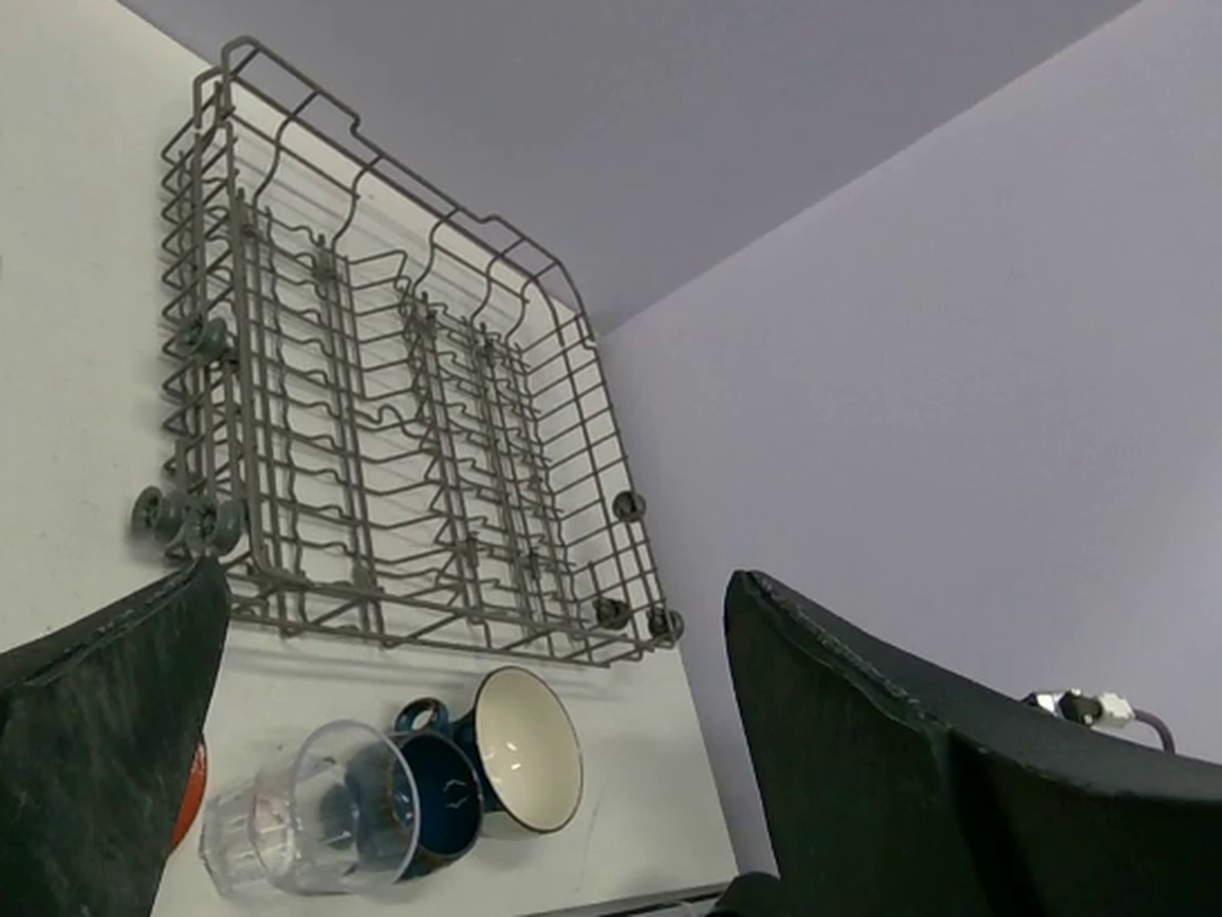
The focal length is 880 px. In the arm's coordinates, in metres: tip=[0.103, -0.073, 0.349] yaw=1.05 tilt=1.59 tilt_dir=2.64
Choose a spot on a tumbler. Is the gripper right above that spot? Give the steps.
Tumbler: pixel (315, 810)
Spot straight below the gripper: left of the picture
Error right in the picture ≈ 0.204 m
Error up in the picture ≈ 0.092 m
Picture right, in the arm's axes = (cos(yaw), sin(yaw)) = (cos(1.05), sin(1.05)) = (0.498, 0.867)
Picture up, in the arm's axes = (-sin(yaw), cos(yaw)) = (-0.867, 0.498)
Move = error right × picture right + error up × picture up = 0.204 × (0.498, 0.867) + 0.092 × (-0.867, 0.498) = (0.022, 0.223) m
Goal = tip + move = (0.103, -0.073) + (0.022, 0.223) = (0.125, 0.150) m
Length of the move = √(0.022² + 0.223²) = 0.224 m
Lined up (within 0.02 m)? 0.224 ≥ 0.02, so no
